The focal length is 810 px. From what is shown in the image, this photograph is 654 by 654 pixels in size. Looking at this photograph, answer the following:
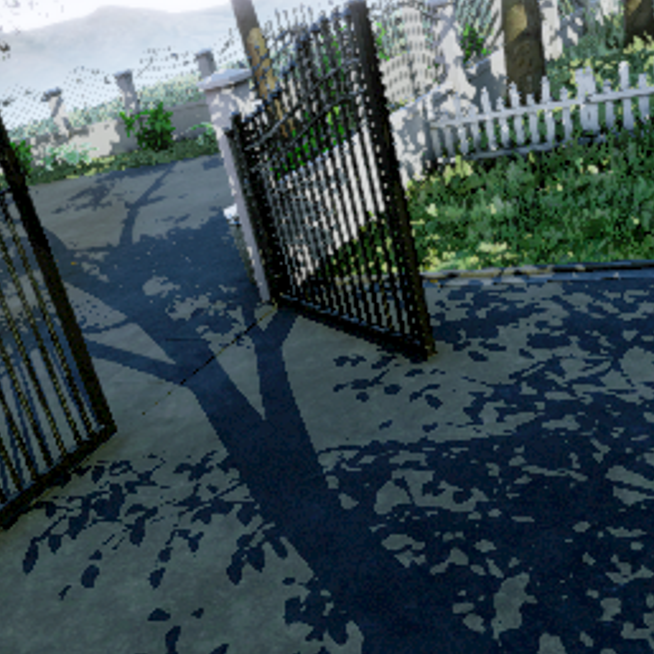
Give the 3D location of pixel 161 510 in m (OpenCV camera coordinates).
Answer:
(-1.21, 1.33, 5.79)

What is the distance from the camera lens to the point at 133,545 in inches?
214

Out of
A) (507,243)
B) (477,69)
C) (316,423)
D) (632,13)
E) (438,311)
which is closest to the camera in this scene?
(316,423)

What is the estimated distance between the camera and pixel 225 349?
8.44 metres

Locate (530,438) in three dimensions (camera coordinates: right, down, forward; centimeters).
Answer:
(136, 76, 559)

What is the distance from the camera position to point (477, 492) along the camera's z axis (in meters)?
5.16

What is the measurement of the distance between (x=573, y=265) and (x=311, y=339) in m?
2.70

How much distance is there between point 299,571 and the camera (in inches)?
190

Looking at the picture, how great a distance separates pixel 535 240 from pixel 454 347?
2.58 m

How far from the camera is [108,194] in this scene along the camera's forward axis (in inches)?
790

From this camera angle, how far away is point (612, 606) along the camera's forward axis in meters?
4.06

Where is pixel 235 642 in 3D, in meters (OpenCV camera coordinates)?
(-0.51, 1.72, 4.38)

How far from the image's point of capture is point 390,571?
4645 mm

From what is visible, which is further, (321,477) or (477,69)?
(477,69)

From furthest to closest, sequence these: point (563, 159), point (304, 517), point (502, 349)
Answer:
point (563, 159)
point (502, 349)
point (304, 517)

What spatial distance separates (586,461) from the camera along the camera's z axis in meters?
5.21

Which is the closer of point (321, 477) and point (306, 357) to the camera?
point (321, 477)

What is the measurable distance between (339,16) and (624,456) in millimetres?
3734

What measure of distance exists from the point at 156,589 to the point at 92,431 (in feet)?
7.33

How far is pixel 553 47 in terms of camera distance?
19.6 meters

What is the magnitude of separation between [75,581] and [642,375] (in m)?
4.23

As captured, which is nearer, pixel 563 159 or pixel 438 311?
pixel 438 311

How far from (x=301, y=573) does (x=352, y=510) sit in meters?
0.63
